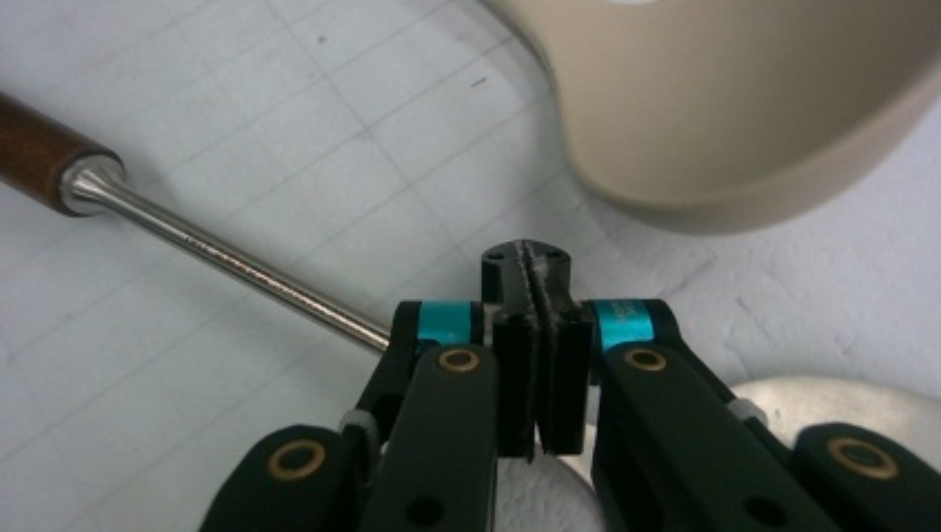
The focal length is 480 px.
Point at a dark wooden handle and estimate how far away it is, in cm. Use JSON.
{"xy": [41, 147], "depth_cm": 10.9}
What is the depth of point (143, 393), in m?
0.106
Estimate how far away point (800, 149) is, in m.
0.065
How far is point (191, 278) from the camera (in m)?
0.113
